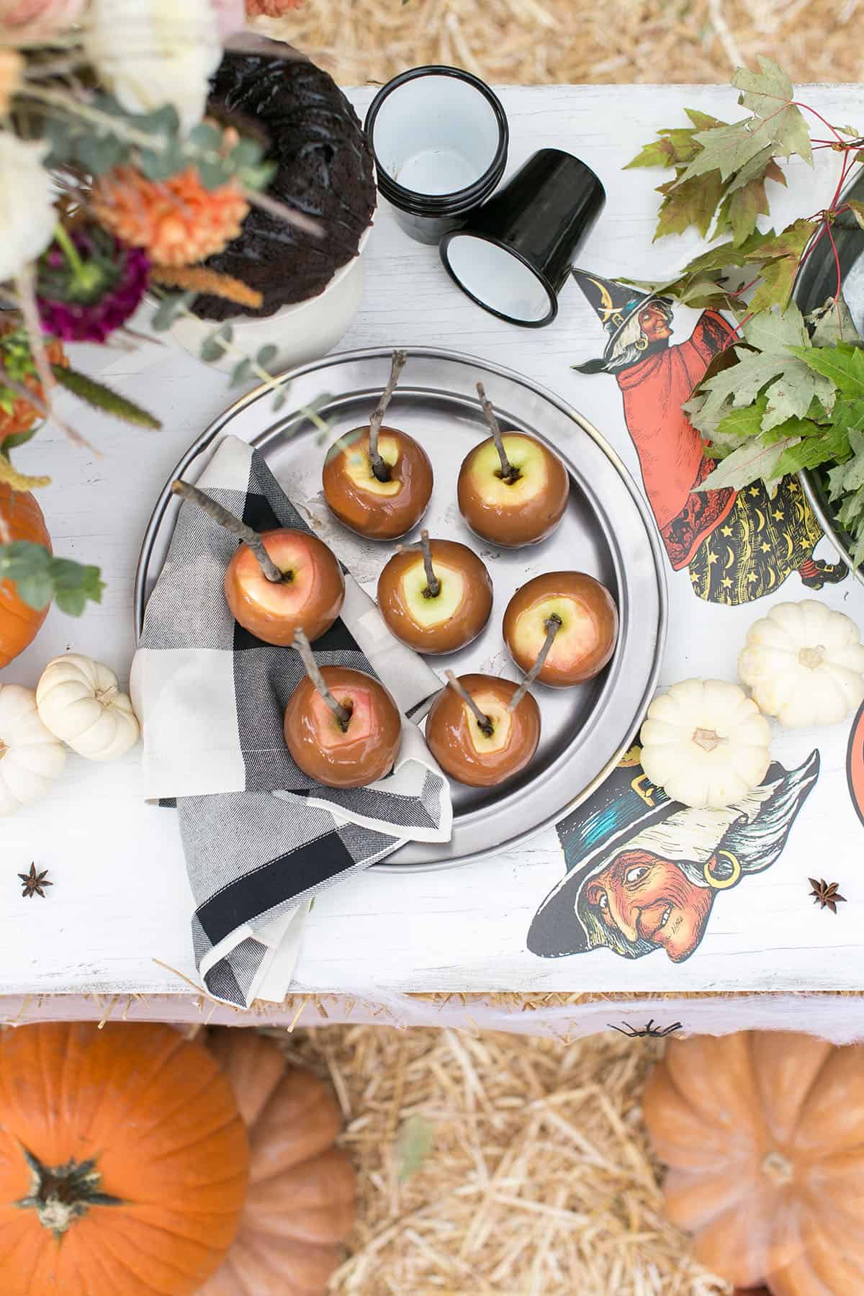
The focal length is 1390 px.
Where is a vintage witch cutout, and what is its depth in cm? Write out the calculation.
Location: (679, 466)
Edge pixels: (586, 271), (770, 592)
Apparent span = √((770 − 586)² + (592 − 271)²) = 370 px
Real span ≈ 24.9 cm
Depth = focal length × real span / apparent span = 1390 × 24.9 / 370 = 93.5 cm
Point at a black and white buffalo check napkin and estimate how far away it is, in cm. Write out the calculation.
Location: (249, 756)
Edge pixels: (222, 445), (280, 1001)
Apparent span = √((280 − 222)² + (1001 − 445)²) = 559 px
Real span ≈ 34.5 cm
Depth = focal length × real span / apparent span = 1390 × 34.5 / 559 = 85.8 cm
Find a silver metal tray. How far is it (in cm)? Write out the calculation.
Location: (578, 546)
Edge pixels: (325, 359), (621, 756)
Apparent span = √((621 − 325)² + (756 − 359)²) = 495 px
Real span ≈ 32.4 cm
Depth = focal length × real span / apparent span = 1390 × 32.4 / 495 = 91.0 cm
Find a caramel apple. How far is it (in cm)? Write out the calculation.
Location: (379, 474)
Edge pixels: (374, 539), (394, 351)
Apparent span = √((394 − 374)² + (539 − 351)²) = 189 px
Real span ≈ 11.7 cm
Depth = focal length × real span / apparent span = 1390 × 11.7 / 189 = 86.0 cm
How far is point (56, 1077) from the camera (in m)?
1.065
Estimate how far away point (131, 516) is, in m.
0.931
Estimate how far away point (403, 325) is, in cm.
95.0
